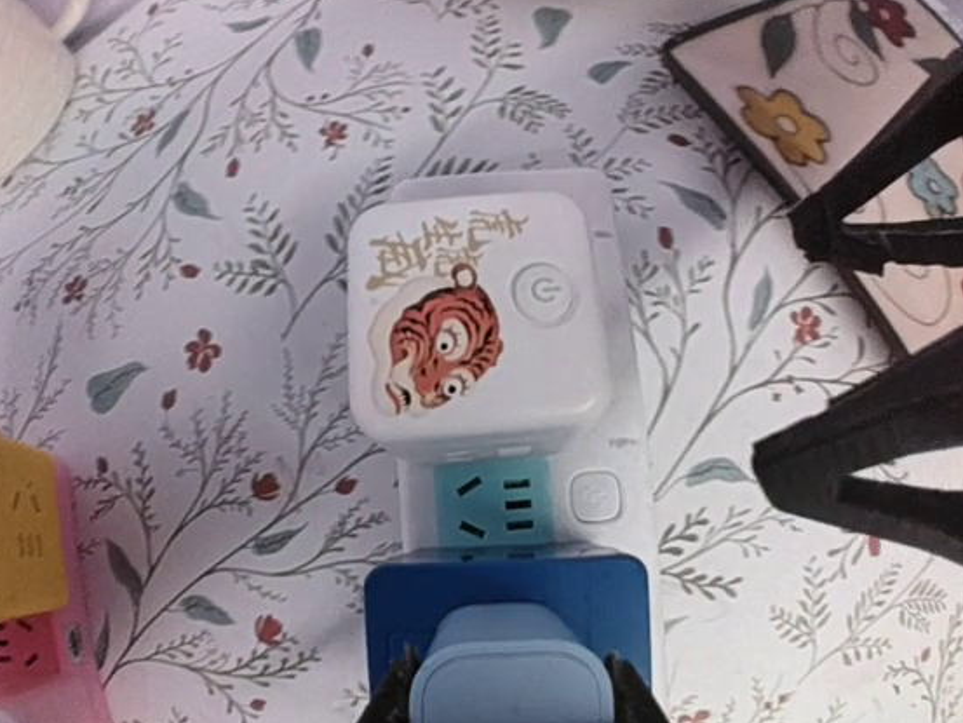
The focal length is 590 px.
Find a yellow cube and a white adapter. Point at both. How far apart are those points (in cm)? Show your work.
Yellow cube: at (13, 556), depth ~ 13.3 cm
White adapter: at (476, 330), depth ~ 12.6 cm
Gap in the image plane ~ 16.0 cm
Depth gap = 13.3 - 12.6 = 0.7 cm
Total distance = sqrt(gap in the image plane**2 + depth gap**2) = sqrt(16.0**2 + 0.7**2) = 16.0 cm
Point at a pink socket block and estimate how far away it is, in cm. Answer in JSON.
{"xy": [32, 669], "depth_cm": 15.3}
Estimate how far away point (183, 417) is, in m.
0.207
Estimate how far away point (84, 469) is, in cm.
20.1
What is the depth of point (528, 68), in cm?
24.4
